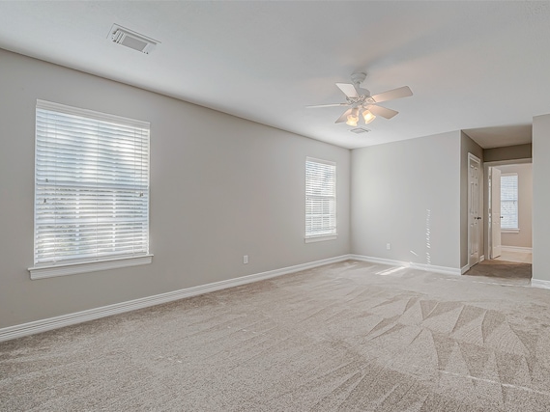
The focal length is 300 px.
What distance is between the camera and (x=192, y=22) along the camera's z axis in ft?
7.52

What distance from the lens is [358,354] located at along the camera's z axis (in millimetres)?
2392

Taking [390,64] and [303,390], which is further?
[390,64]

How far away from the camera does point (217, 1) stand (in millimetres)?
2044

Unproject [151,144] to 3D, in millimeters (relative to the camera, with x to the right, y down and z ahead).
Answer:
(-1496, -751, 3690)

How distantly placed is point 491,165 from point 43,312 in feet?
27.0

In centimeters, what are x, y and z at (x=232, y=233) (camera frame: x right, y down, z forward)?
(-63, 41, 453)

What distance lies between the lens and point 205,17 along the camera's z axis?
7.32 ft

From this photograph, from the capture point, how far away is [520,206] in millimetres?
8128

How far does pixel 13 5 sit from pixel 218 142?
2.48m

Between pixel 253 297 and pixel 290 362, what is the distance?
1.68 metres

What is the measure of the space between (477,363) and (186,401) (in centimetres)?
212

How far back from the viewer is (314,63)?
286 centimetres

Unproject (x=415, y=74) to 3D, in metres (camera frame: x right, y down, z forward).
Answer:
(1.45, -1.36, 3.05)

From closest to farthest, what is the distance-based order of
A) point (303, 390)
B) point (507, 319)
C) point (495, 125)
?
point (303, 390) < point (507, 319) < point (495, 125)

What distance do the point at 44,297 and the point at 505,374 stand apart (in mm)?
3956

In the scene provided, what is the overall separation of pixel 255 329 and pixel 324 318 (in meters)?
0.75

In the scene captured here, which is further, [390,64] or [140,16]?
[390,64]

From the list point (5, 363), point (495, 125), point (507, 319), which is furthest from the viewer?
point (495, 125)

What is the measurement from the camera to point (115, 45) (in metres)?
2.66

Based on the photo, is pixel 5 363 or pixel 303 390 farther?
pixel 5 363

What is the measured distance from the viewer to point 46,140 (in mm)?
2997

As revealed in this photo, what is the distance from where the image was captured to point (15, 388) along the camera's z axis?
6.70 feet
